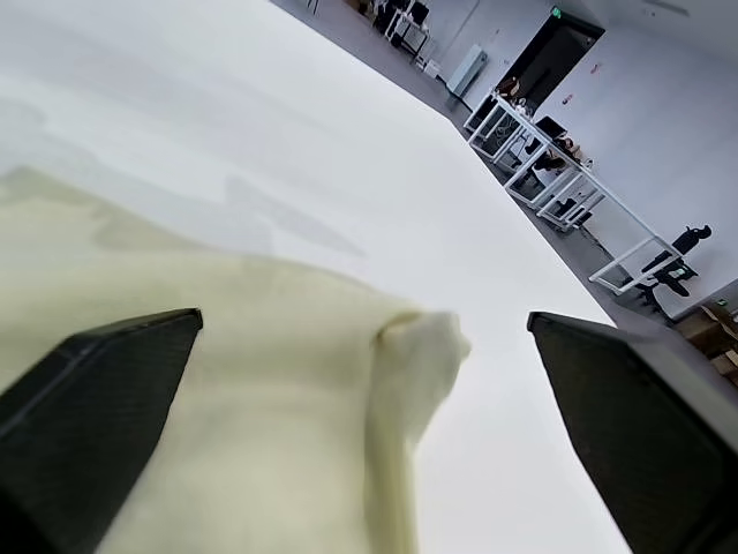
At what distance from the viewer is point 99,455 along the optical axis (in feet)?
0.201

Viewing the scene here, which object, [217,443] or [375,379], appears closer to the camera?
[217,443]

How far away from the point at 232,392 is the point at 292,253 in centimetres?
8.7

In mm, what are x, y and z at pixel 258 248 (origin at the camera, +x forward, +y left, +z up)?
(167, 52, 23)

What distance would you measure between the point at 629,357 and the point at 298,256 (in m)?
0.147

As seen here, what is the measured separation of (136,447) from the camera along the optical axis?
0.073 meters

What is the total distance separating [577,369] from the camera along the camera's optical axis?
3.10 inches

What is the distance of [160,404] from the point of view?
8.0 cm

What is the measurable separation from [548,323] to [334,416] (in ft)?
0.257

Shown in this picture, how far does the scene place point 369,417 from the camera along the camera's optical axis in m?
0.136

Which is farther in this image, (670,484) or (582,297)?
(582,297)

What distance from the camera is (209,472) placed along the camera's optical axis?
3.70 inches

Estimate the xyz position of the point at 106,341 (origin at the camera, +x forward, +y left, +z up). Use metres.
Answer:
(0.064, 0.047, -0.008)

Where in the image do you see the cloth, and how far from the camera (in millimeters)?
[232, 404], 109 millimeters

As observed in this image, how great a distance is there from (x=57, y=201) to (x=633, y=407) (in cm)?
17.4

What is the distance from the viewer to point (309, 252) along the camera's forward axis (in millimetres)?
190

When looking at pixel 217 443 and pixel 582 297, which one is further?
pixel 582 297

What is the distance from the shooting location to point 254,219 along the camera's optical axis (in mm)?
182
